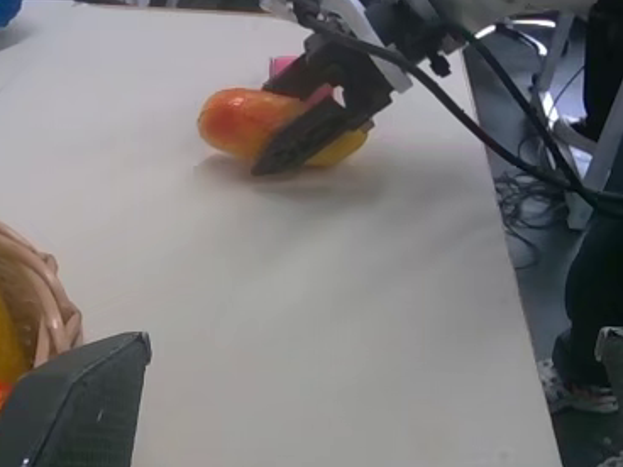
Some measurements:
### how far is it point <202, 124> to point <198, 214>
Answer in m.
approximately 0.072 m

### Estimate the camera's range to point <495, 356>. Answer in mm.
approximately 338 mm

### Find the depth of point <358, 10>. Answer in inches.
approximately 15.5 in

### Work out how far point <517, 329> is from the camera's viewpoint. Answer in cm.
approximately 35.5 cm

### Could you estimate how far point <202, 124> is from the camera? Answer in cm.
approximately 45.6 cm

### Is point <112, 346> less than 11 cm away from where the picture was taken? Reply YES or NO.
YES

